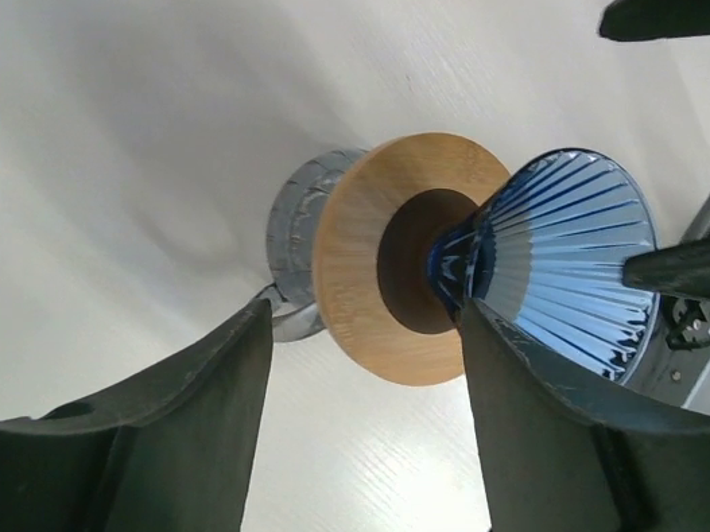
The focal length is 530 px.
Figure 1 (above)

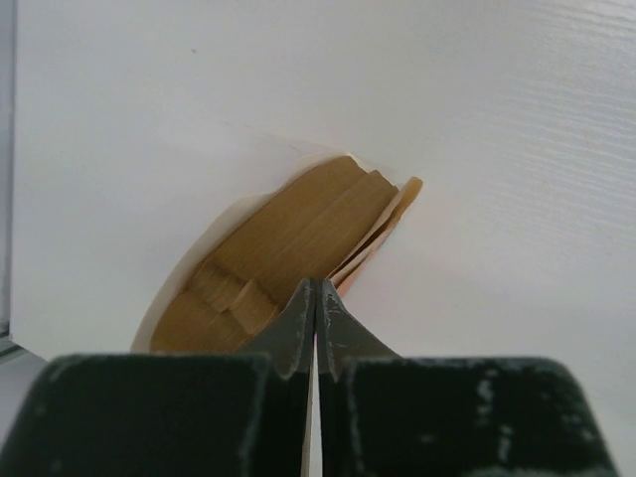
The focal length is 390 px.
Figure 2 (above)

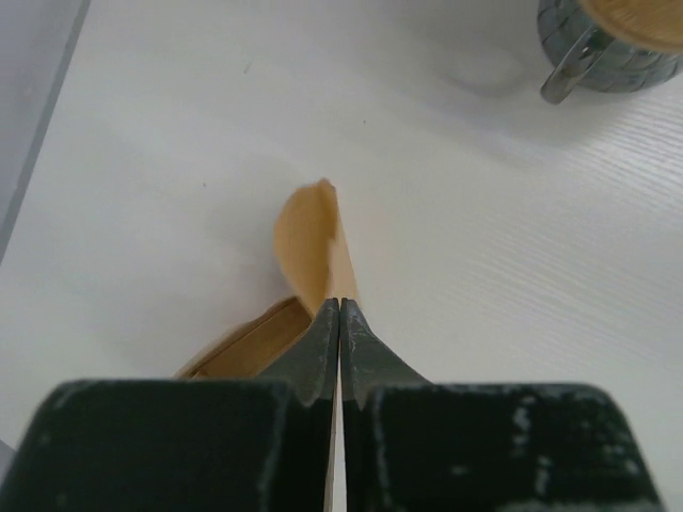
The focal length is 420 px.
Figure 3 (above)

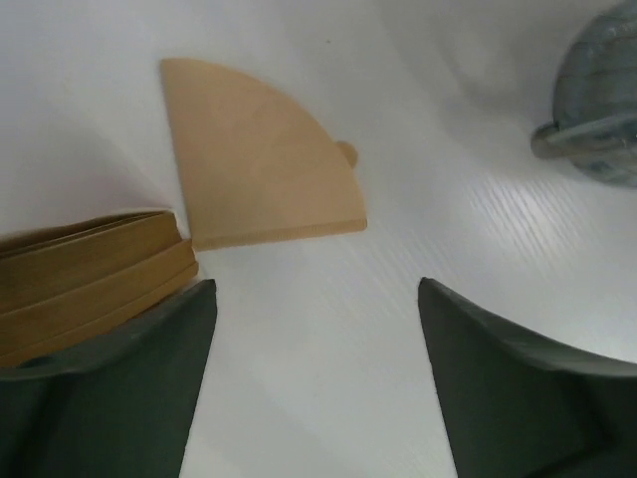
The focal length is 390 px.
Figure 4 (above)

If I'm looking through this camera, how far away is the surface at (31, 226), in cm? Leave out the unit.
25
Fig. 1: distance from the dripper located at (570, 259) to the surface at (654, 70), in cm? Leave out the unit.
35
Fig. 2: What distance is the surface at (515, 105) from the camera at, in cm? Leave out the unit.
22
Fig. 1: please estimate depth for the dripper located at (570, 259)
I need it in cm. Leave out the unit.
22
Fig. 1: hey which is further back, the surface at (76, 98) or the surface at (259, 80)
surface at (259, 80)
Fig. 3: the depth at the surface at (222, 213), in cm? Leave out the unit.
36
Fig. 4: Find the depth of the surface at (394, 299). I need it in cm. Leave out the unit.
27
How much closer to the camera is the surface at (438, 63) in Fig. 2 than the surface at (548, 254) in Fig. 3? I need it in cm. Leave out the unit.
8
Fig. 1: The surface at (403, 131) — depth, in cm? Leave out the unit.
35
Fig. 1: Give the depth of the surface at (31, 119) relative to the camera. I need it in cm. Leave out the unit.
25
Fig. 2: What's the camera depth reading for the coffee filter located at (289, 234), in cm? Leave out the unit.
19
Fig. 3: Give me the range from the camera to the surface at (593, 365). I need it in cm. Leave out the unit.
30
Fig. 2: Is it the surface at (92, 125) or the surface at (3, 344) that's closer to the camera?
surface at (92, 125)
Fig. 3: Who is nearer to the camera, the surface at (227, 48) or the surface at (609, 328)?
surface at (609, 328)
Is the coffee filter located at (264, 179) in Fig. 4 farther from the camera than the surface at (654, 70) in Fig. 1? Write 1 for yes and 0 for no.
0
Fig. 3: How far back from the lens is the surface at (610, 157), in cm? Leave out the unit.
29
